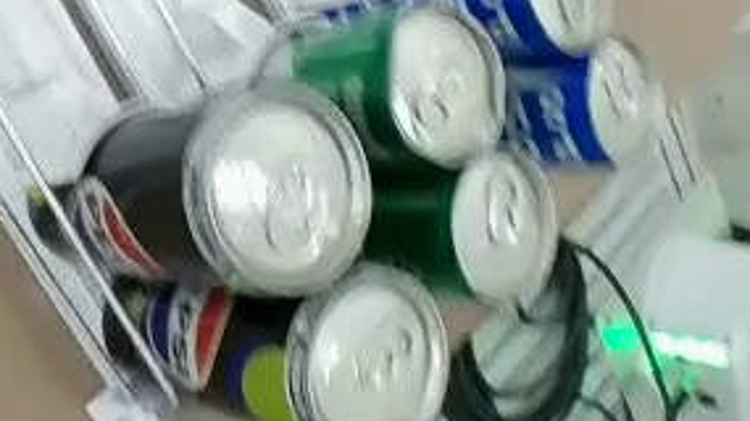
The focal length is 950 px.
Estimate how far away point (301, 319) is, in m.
0.26
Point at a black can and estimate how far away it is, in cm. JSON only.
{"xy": [240, 190], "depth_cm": 24.5}
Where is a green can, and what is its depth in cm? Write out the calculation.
Location: (411, 72)
Endpoints: (381, 11), (381, 164)
Size in pixels = 164 − 11 = 153 px
Actual size ≈ 4.7 cm
Depth = focal length × actual size ÷ size in pixels = 950 × 4.7 ÷ 153 = 29.2 cm
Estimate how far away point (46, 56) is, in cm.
34.8
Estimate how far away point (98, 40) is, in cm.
36.6
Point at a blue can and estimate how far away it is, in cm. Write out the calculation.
Location: (580, 111)
Endpoints: (566, 62), (594, 163)
Size in pixels = √((594 − 566)² + (163 − 62)²) = 105 px
Actual size ≈ 3.9 cm
Depth = focal length × actual size ÷ size in pixels = 950 × 3.9 ÷ 105 = 35.3 cm
